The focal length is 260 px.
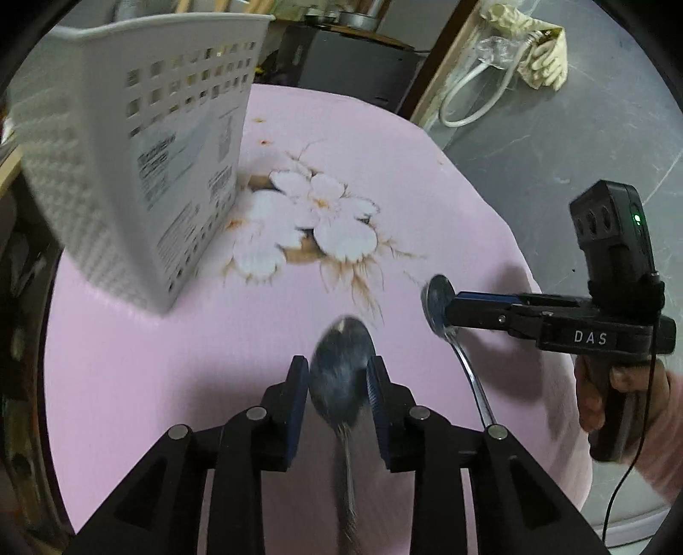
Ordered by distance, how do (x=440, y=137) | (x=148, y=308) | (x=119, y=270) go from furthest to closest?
(x=440, y=137) → (x=148, y=308) → (x=119, y=270)

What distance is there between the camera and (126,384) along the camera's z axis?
9.5 centimetres

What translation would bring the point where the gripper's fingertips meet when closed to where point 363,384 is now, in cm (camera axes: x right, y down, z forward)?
(1.4, 1.3, 0.8)

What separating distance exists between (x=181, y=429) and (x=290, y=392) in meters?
0.042

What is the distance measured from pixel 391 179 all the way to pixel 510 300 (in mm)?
176

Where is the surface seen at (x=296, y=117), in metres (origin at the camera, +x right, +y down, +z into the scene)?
(-0.050, -0.218, 0.263)

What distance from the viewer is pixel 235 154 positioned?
5.26 inches

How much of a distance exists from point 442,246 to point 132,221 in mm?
233

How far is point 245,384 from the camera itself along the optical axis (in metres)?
0.119

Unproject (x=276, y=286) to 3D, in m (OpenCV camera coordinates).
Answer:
(-0.036, -0.006, 0.152)

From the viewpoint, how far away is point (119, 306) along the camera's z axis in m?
0.111

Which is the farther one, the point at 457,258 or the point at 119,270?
the point at 457,258

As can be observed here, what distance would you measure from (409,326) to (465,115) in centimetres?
83.9

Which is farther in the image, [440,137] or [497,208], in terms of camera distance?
[440,137]

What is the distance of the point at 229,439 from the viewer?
0.063 meters

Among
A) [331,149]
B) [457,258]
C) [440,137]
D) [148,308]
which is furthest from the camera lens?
[440,137]

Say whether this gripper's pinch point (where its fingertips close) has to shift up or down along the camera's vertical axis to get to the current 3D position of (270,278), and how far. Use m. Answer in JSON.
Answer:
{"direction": "up", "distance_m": 0.046}

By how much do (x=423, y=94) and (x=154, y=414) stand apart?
0.953 m

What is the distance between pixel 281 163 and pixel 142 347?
0.185 meters

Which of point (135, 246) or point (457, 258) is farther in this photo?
point (457, 258)

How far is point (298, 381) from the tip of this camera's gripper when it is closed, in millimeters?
36

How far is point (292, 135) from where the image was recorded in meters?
0.241

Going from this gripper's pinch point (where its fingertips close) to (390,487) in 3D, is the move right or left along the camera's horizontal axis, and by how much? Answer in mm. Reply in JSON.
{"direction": "right", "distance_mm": 29}

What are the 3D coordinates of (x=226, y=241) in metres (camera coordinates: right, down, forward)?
(-0.071, -0.035, 0.155)

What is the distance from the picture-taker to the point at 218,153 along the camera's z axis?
4.31 inches

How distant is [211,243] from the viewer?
15.0 cm

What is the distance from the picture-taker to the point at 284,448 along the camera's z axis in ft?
0.224
